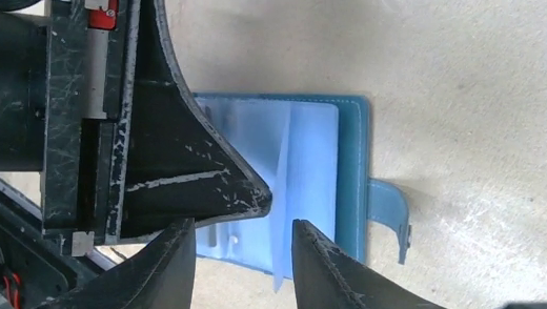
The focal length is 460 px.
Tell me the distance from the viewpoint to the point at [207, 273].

approx. 29.4 cm

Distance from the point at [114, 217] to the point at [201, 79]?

approx. 12.3 cm

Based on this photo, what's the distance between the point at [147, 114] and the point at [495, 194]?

approx. 15.3 cm

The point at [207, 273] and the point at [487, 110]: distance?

approx. 19.0 cm

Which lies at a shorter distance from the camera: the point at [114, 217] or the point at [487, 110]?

the point at [114, 217]

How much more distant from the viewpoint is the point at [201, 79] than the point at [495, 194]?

approx. 5.9 cm

